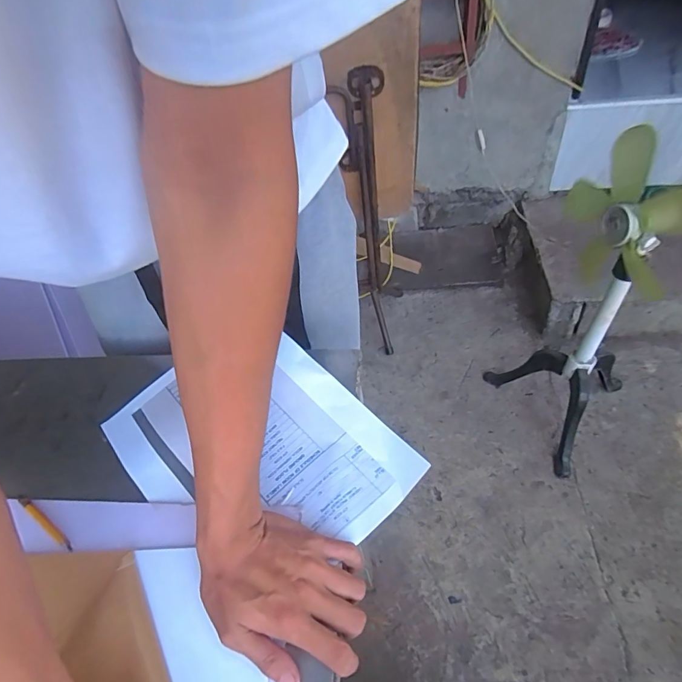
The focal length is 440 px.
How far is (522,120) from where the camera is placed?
1.684 meters

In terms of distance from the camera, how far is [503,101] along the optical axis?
5.401 feet

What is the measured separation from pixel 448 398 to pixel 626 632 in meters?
0.756

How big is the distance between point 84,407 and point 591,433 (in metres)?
1.262

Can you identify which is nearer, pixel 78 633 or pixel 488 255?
pixel 78 633

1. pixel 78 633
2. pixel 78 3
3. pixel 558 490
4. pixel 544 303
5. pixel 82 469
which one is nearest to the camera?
pixel 78 3

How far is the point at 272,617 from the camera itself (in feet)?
0.957

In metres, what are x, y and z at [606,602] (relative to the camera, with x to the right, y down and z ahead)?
(0.607, 0.599, 0.895)

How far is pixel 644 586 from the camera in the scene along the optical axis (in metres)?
0.902

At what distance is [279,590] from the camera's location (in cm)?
30.1

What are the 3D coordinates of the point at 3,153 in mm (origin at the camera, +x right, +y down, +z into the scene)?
(-135, -73, 195)

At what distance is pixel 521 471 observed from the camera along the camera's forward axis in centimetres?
116.2

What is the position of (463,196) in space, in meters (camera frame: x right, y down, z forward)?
(0.540, -0.605, 1.946)

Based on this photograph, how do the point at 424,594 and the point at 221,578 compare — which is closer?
the point at 221,578

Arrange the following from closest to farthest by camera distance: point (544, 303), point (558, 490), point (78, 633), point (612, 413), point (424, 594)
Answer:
point (78, 633), point (424, 594), point (558, 490), point (612, 413), point (544, 303)

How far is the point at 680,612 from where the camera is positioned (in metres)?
0.850

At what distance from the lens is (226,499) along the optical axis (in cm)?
30.0

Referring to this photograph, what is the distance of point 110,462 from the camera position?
44.0 cm

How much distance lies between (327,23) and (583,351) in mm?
1126

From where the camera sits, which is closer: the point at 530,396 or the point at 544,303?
the point at 530,396

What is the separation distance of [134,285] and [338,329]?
0.272 meters

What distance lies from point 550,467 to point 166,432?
1080 millimetres

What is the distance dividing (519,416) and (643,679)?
69.1cm
